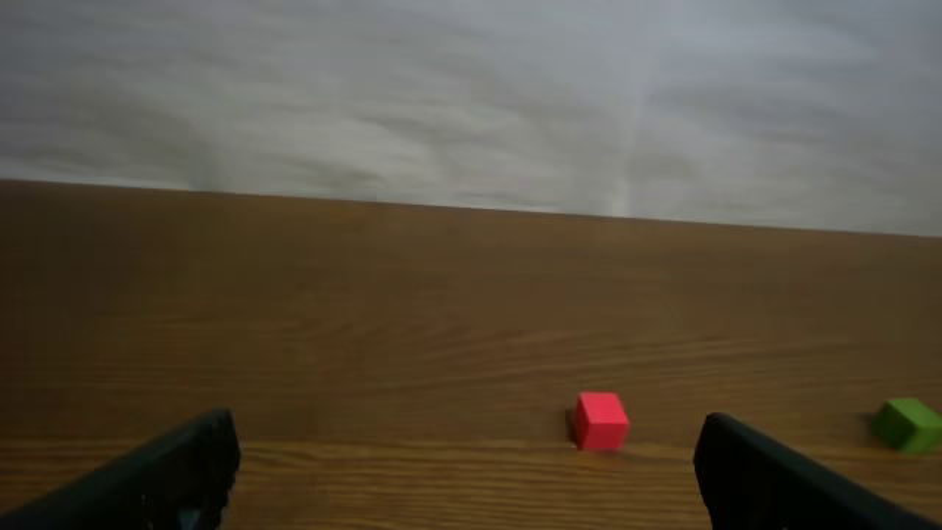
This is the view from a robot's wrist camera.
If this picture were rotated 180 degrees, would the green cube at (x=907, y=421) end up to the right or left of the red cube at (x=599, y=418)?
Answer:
left
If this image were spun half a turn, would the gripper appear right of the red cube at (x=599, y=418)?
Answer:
yes
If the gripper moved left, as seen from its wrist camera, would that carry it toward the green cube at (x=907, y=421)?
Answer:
no
